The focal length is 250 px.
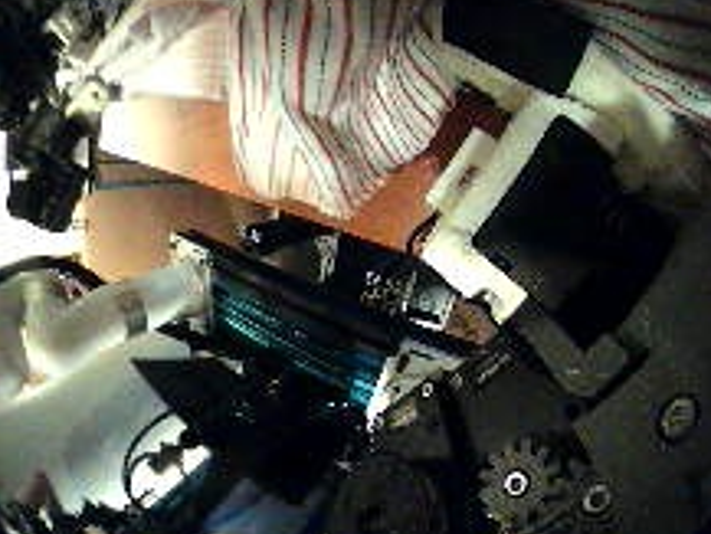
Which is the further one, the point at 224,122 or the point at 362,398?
the point at 362,398

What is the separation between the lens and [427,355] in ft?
0.917

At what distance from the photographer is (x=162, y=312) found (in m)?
0.341

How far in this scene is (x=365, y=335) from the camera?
1.038 feet

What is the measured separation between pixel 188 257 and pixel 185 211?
53.68 inches

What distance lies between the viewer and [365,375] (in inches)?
12.89

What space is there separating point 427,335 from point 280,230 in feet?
0.992

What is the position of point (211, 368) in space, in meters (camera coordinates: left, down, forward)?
(0.302, 0.223, 0.463)

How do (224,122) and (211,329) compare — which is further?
(211,329)

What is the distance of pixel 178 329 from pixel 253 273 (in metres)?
0.229

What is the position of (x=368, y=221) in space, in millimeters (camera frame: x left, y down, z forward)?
(-11, -38, 205)

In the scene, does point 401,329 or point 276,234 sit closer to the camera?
point 401,329

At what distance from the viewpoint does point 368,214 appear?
0.667 feet

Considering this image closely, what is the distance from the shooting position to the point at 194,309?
40.9 centimetres

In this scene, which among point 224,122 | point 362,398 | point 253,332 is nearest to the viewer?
point 224,122

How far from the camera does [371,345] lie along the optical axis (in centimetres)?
30.8

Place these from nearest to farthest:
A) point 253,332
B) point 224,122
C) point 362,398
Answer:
point 224,122 → point 362,398 → point 253,332

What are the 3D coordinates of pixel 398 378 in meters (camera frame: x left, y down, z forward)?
(-0.053, 0.140, 0.296)

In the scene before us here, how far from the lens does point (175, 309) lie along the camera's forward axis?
0.364 m

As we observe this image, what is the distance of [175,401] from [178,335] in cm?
14.5

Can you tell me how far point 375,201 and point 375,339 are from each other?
7.22 inches

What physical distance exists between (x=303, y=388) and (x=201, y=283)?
254mm

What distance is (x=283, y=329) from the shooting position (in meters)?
0.365
